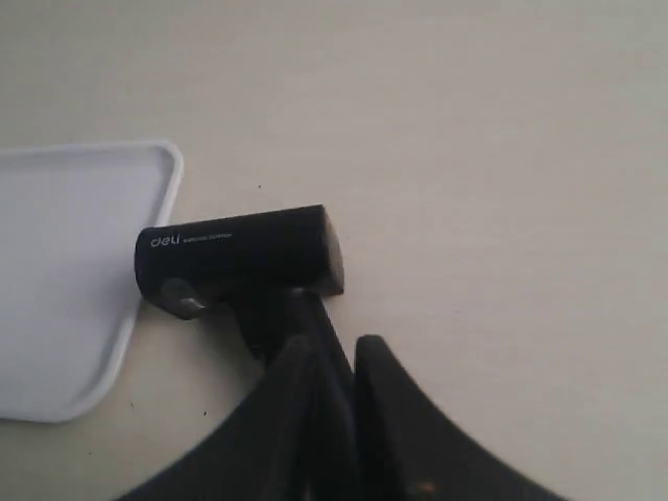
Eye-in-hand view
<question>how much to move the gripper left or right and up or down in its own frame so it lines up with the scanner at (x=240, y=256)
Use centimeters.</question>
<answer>4.4 centimeters to the left, 2.3 centimeters down.</answer>
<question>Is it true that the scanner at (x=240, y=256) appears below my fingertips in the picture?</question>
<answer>No.</answer>
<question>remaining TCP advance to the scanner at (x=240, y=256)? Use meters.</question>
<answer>Approx. 0.124 meters.</answer>
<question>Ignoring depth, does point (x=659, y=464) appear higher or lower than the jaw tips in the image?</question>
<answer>Lower.</answer>
